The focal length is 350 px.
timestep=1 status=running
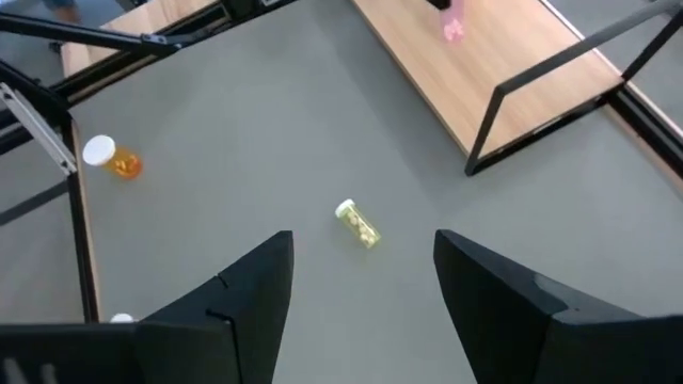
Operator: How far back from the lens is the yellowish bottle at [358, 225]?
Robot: 431 millimetres
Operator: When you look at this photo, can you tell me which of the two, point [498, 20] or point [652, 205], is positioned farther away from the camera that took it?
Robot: point [498, 20]
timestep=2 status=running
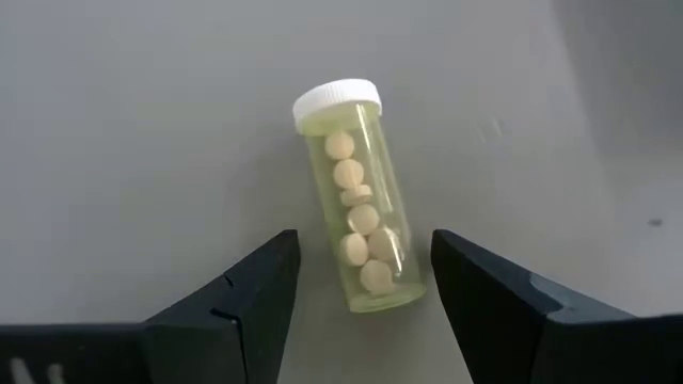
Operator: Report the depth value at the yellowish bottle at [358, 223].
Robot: 99 millimetres
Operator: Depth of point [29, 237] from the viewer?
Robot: 100 millimetres
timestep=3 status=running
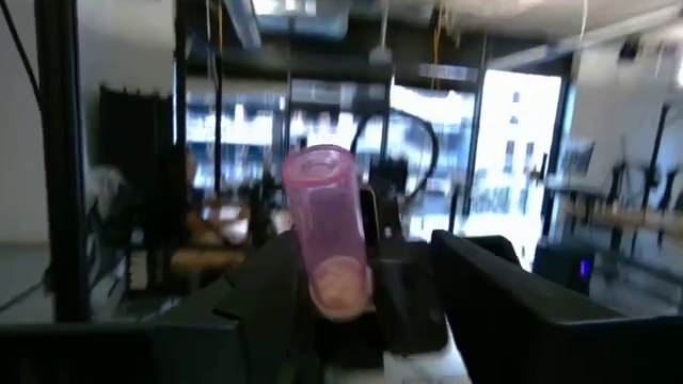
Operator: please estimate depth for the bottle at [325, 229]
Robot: 112 millimetres
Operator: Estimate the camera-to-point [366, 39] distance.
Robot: 4318 millimetres
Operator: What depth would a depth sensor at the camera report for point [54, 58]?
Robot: 468 millimetres
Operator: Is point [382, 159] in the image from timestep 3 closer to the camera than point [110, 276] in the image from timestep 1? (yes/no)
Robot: no
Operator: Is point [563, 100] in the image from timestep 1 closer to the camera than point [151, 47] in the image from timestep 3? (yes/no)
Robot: yes
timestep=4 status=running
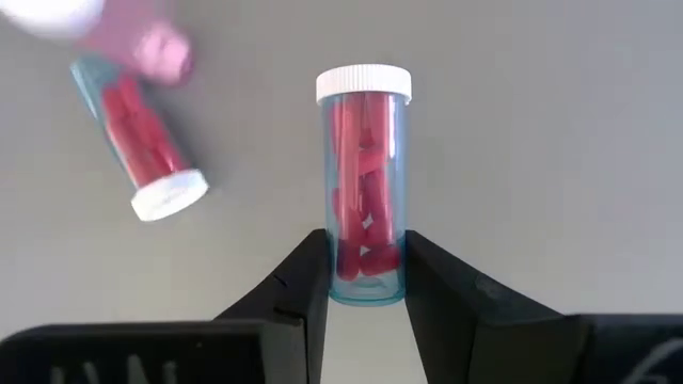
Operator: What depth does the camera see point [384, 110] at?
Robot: 90 millimetres
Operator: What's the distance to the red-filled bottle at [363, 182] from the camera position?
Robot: 91 millimetres
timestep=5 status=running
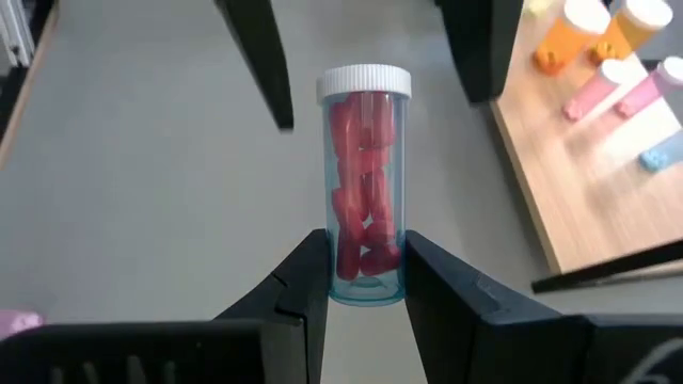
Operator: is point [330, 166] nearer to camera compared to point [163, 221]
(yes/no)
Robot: yes
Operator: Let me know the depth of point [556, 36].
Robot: 359 millimetres
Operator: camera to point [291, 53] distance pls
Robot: 433 millimetres
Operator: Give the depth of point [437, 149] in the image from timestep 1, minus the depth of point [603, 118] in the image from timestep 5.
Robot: 89 millimetres
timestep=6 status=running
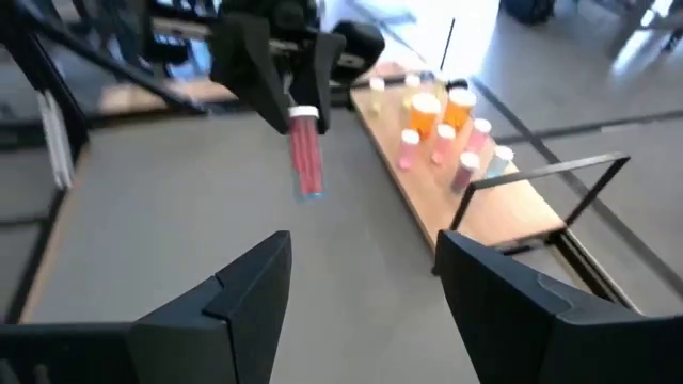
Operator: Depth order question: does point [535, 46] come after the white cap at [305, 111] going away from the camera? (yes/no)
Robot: yes
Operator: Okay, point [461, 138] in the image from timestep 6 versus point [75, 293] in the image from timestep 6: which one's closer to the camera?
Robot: point [75, 293] in the image from timestep 6
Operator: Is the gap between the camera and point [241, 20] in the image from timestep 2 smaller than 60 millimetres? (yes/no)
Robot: no
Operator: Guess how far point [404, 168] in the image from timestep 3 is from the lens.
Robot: 4486 millimetres
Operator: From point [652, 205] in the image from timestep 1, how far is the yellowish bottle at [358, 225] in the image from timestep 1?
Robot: 330 millimetres
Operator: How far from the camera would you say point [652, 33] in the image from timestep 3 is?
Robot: 3618 millimetres
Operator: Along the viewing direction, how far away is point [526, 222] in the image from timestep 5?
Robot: 358 millimetres
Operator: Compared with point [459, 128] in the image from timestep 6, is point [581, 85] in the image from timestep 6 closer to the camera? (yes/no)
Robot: no
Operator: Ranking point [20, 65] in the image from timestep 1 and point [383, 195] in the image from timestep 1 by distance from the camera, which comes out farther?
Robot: point [20, 65] in the image from timestep 1
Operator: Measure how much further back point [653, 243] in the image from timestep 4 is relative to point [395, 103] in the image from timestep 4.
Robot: 42 millimetres
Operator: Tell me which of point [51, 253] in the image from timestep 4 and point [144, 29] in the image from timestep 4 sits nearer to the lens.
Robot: point [144, 29] in the image from timestep 4
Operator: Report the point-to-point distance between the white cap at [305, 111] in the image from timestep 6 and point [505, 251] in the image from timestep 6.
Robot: 408 millimetres
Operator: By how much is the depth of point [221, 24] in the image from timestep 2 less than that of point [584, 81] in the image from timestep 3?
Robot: 4026 millimetres
